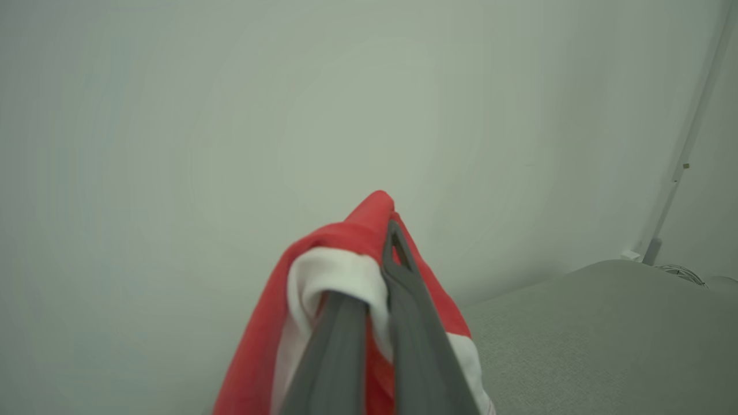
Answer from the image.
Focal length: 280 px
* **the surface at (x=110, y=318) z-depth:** 335 mm
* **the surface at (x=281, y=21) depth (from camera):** 301 mm
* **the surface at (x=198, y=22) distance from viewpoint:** 275 mm
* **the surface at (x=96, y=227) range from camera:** 293 mm
